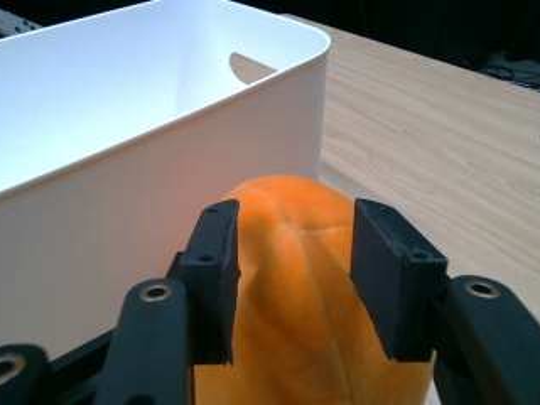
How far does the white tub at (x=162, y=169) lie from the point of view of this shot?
6.4 in.
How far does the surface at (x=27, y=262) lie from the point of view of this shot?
5.6 in.
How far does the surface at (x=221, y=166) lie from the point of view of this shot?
7.3 in.
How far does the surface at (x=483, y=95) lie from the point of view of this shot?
17.3 in.
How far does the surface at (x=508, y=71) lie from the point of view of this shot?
70.0 in.
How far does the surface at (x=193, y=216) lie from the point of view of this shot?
7.5 in.
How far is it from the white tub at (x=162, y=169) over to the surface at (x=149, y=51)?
7.5 in.
